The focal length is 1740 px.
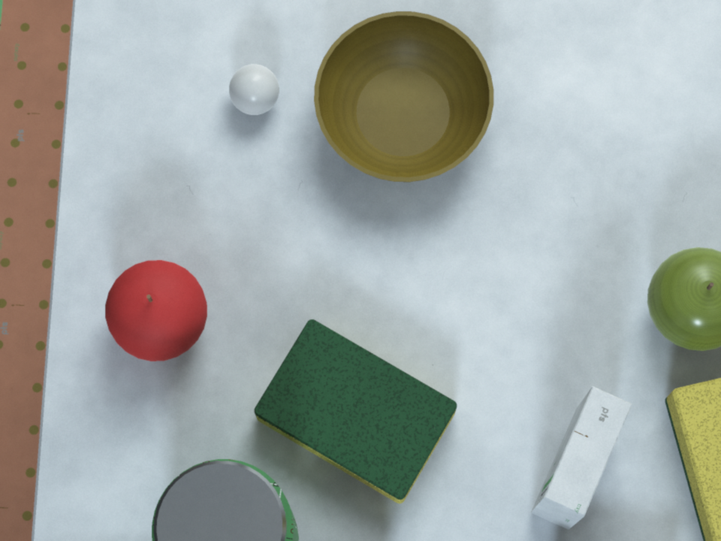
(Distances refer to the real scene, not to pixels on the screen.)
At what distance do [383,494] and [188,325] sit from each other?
16.5cm

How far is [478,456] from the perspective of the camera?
1.119m

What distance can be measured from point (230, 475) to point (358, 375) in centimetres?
13.0

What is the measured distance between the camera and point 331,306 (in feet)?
3.750

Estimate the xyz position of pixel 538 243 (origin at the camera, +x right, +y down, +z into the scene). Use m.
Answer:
(0.118, -0.018, 1.153)

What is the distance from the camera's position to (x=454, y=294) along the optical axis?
114.5 centimetres

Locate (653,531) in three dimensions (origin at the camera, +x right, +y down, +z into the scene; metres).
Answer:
(0.186, 0.166, 1.107)

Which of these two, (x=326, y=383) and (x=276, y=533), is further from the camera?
(x=326, y=383)

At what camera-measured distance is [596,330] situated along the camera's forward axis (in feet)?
3.735

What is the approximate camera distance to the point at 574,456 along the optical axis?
103.3 cm

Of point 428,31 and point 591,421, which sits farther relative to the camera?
point 428,31

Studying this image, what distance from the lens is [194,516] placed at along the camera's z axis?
100.4cm

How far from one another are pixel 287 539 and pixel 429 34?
1.177 ft

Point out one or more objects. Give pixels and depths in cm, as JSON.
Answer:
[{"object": "sponge", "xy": [355, 411], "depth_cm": 109.7}, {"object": "bowl", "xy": [403, 96], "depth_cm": 117.3}]

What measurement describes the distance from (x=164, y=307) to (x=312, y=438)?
12.4 cm

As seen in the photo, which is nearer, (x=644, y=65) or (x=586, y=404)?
(x=586, y=404)

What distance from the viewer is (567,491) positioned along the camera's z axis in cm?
102.8

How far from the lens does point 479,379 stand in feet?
3.711
